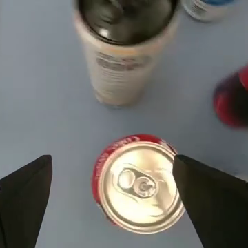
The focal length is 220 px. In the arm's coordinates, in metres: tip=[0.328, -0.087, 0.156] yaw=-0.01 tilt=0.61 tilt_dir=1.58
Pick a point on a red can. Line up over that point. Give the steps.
Red can: pixel (138, 182)
Going straight down, the gripper lands at: (110, 168)
Offset right in the picture ≈ 0.016 m
Offset up in the picture ≈ -0.008 m
Picture right, in the arm's axes = (cos(yaw), sin(yaw)) = (cos(-0.01), sin(-0.01)) = (1.000, -0.010)
Picture up, in the arm's axes = (-sin(yaw), cos(yaw)) = (0.010, 1.000)
Move = offset right × picture right + offset up × picture up = 0.016 × (1.000, -0.010) + (-0.008) × (0.010, 1.000) = (0.016, -0.008) m
Goal = tip + move = (0.328, -0.087) + (0.016, -0.008) = (0.344, -0.095) m
Distance to move = √(0.016² + (-0.008)²) = 0.018 m
Lined up before moving (within 0.02 m)? 0.018 < 0.02, so yes
